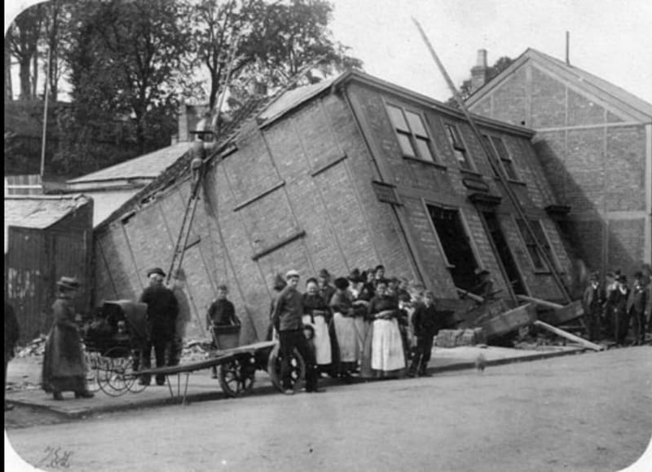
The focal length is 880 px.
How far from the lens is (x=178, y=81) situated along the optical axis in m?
12.5

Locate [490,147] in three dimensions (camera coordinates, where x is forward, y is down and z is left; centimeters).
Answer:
(2364, -236, -441)

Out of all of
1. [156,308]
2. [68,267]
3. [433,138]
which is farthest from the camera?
[433,138]

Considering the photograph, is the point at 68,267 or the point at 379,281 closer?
the point at 379,281

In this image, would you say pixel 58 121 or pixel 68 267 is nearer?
pixel 58 121

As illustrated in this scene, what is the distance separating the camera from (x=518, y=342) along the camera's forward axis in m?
19.6

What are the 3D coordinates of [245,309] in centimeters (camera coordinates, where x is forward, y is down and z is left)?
(1956, 163, 178)

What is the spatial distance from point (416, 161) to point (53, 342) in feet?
37.4

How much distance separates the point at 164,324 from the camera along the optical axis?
13.4 metres

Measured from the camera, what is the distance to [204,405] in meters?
11.3

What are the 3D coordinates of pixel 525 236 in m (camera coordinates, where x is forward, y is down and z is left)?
(23.20, 0.02, -5.25)

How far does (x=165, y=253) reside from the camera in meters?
19.5

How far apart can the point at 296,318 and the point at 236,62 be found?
146 inches

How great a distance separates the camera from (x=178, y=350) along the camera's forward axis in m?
13.7

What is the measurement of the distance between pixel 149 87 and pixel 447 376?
6.82 metres

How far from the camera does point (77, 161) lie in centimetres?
1516

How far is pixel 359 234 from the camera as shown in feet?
61.7

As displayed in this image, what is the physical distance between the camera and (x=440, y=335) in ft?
61.4

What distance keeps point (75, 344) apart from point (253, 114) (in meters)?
9.18

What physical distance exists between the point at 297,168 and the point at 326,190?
87 centimetres

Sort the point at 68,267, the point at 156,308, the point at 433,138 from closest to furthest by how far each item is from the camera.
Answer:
the point at 156,308, the point at 68,267, the point at 433,138

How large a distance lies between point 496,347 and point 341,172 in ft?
16.4

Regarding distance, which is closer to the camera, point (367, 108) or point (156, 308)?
point (156, 308)
